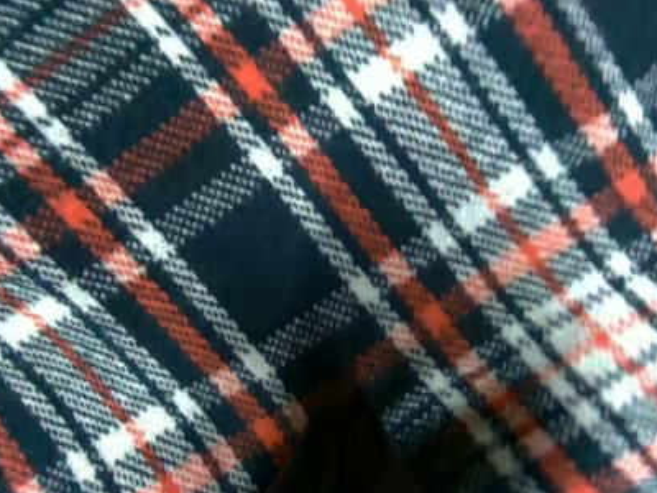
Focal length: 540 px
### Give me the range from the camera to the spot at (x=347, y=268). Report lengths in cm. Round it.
~9 centimeters

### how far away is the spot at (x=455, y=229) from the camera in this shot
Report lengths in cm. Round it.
~9 centimeters

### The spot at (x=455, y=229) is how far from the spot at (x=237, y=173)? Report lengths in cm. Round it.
~4 centimeters

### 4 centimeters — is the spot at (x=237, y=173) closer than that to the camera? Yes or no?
no

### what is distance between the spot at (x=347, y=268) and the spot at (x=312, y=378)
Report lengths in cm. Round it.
~2 centimeters

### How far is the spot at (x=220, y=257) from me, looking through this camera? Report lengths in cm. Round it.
~9 centimeters

